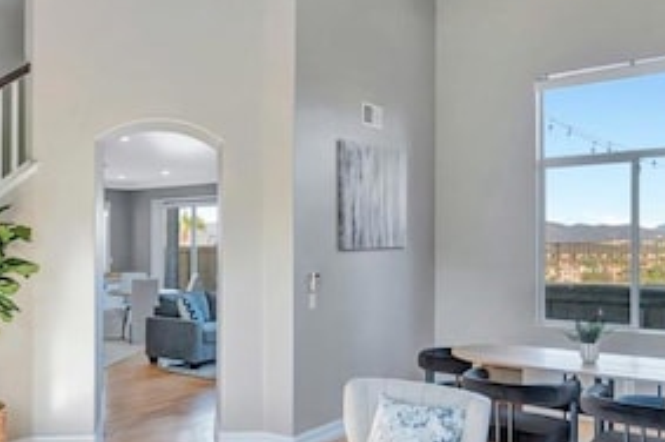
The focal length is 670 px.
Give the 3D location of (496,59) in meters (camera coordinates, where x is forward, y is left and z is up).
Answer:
(6.56, -1.41, 1.45)

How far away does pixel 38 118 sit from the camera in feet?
14.6

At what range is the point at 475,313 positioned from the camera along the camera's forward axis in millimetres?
6592

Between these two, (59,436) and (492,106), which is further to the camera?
(492,106)

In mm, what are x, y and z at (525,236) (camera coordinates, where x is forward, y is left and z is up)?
(6409, -1635, -149)

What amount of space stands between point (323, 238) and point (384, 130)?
4.30 ft

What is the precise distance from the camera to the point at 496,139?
656 centimetres

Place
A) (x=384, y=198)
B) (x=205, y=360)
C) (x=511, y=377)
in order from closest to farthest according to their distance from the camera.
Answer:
(x=511, y=377) < (x=384, y=198) < (x=205, y=360)

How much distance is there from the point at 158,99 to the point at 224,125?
20.1 inches

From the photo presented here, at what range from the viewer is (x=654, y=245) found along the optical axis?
6.04 m

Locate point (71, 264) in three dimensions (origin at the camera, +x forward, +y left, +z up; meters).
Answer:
(4.47, 1.84, -0.31)

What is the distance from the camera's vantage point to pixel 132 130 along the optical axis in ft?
15.6

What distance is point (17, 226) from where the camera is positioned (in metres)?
4.00

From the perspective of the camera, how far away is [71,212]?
449 cm

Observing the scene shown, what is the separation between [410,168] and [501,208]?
0.92m

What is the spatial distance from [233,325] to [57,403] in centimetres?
136

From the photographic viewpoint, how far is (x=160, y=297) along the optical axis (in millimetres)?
8542

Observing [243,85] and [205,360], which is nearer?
[243,85]

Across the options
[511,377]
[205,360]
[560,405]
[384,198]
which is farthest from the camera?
[205,360]

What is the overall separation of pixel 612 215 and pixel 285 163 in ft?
9.78

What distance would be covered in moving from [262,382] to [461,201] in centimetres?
283

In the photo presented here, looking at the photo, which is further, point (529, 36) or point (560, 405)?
point (529, 36)

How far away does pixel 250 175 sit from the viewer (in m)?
4.89
